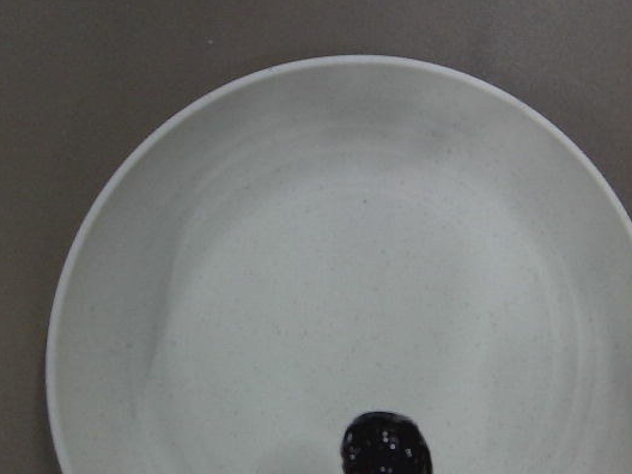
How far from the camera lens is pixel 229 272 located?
0.199m

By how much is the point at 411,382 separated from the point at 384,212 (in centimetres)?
6.2

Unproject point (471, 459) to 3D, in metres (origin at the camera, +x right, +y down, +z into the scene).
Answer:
(0.055, 0.079, 0.196)

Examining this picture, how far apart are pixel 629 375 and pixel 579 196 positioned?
0.204ft

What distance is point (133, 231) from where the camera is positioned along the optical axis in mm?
186

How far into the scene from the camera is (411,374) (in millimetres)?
198

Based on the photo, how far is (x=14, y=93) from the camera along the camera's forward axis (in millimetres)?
205

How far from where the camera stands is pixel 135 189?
0.180 metres

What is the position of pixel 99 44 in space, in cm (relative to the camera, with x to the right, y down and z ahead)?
(-8.0, -7.1, 20.7)

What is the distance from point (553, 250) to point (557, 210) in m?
0.015

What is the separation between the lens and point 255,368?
197 mm

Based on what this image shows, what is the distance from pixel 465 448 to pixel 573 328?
5.8 cm

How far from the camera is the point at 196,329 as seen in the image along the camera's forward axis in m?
0.198

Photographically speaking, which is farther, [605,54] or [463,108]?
[605,54]

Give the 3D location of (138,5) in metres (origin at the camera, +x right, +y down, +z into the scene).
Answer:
(-0.066, -0.087, 0.208)

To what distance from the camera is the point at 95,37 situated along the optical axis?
0.207 meters

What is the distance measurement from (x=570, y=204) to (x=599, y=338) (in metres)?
0.048

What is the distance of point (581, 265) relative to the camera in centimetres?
19.1

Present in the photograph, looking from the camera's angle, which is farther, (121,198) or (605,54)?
(605,54)

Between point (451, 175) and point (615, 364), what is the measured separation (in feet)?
0.281

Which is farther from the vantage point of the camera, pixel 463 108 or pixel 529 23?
pixel 529 23
